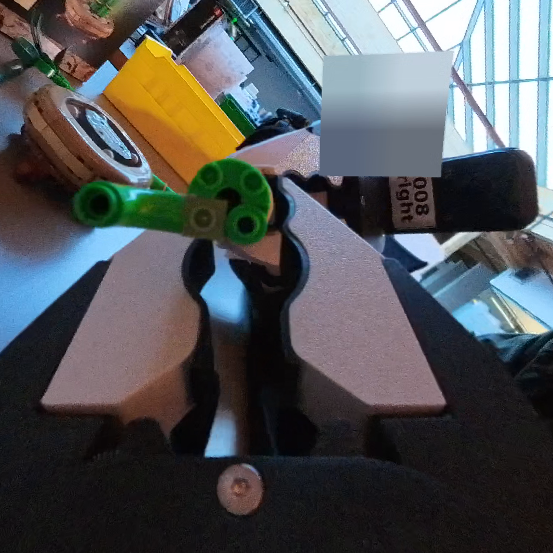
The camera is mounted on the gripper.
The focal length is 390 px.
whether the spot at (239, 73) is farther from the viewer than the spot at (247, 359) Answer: Yes
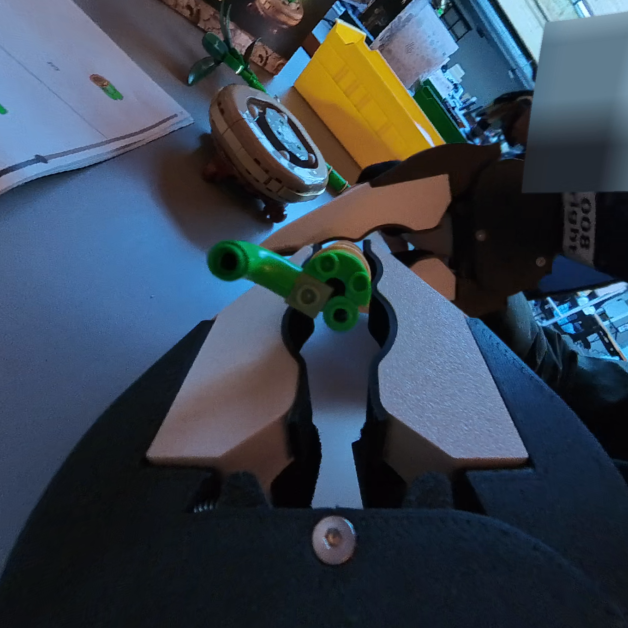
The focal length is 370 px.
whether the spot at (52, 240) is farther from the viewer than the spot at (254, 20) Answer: No
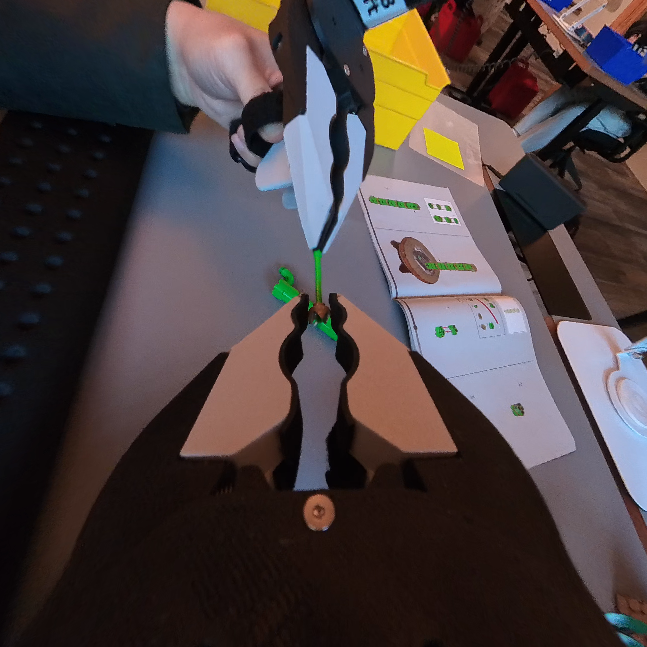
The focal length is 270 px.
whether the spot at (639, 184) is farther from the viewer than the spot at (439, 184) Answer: Yes
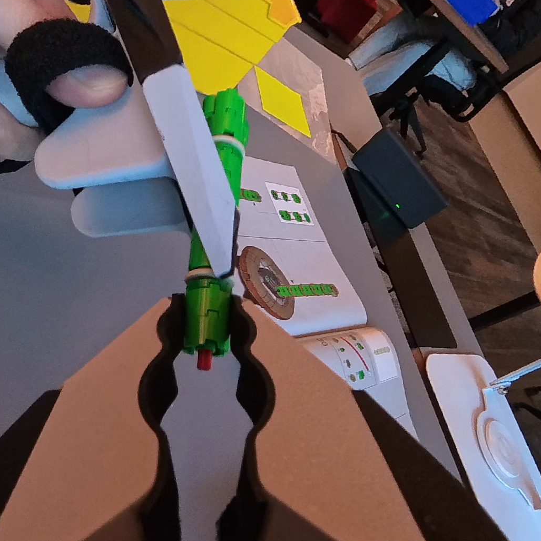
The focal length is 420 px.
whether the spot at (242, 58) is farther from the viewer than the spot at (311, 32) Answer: No
